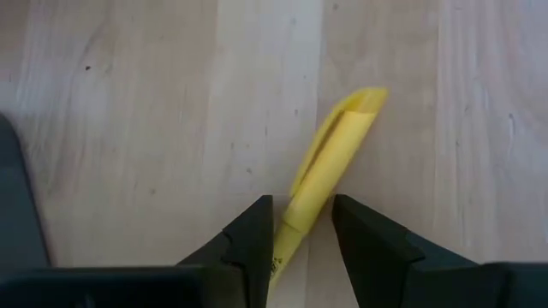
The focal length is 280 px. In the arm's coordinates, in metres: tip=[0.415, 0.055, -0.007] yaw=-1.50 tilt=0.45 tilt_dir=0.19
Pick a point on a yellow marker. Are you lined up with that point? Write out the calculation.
Yellow marker: pixel (347, 124)
Going straight down, the gripper lands at: (301, 205)
Error right in the image ~ 0.016 m
Error up in the image ~ 0.030 m
Image right, in the arm's axes = (cos(yaw), sin(yaw)) = (cos(-1.50), sin(-1.50)) = (0.071, -0.997)
Image up, in the arm's axes = (-sin(yaw), cos(yaw)) = (0.997, 0.071)
Move = error right * image right + error up * image up = 0.016 * (0.071, -0.997) + 0.030 * (0.997, 0.071) = (0.031, -0.014) m
Goal = tip + move = (0.415, 0.055) + (0.031, -0.014) = (0.446, 0.041) m
Distance to move = sqrt(0.031**2 + (-0.014)**2) = 0.034 m
Lined up (within 0.02 m)? 0.034 >= 0.02, so no
